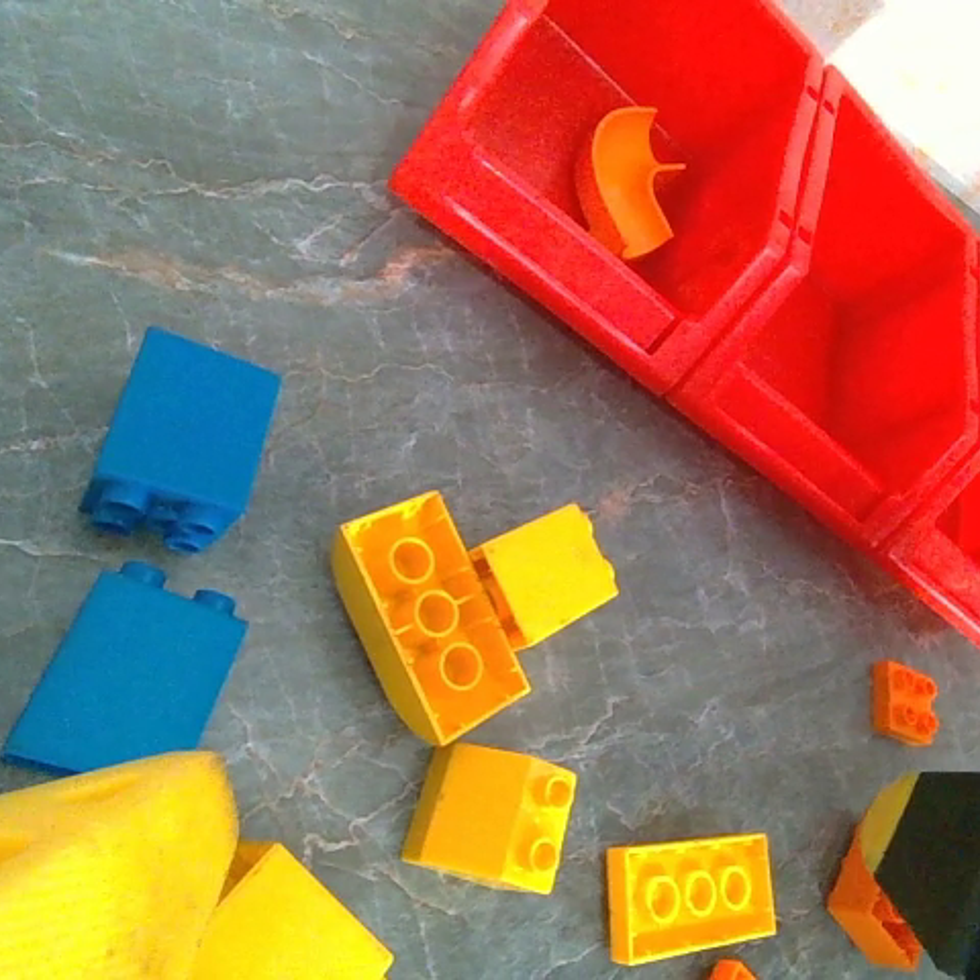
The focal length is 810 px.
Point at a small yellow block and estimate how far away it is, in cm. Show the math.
Position in the image: (491, 817)
Edge pixels: (420, 798), (564, 834)
Size in the image = sqrt((564 - 420)^2 + (834 - 798)^2) = 148 px
Physical size: about 4.1 cm
Depth = focal length * physical size / size in the image = 810 * 4.1 / 148 = 22.4 cm
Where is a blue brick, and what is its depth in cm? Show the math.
Position in the image: (127, 689)
Edge pixels: (55, 652), (207, 717)
Size in the image = sqrt((207 - 55)^2 + (717 - 652)^2) = 165 px
Physical size: about 3.2 cm
Depth = focal length * physical size / size in the image = 810 * 3.2 / 165 = 15.7 cm
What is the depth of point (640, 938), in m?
0.24
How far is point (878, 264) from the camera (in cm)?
42.4
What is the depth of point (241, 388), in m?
0.20
